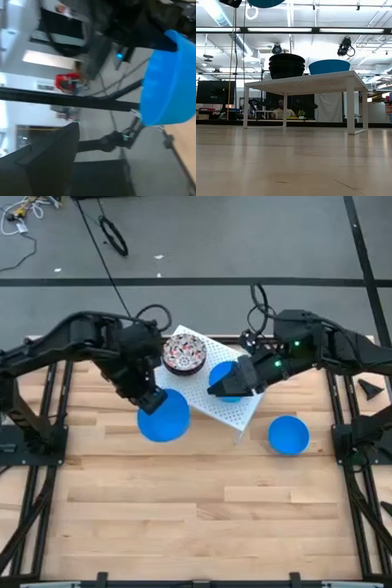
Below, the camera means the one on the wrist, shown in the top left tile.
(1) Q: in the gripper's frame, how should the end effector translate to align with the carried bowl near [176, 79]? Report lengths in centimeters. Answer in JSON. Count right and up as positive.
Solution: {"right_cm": 4.0, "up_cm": 1.5}
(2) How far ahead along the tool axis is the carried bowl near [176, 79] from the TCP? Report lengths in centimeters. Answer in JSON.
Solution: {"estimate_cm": 6.6}
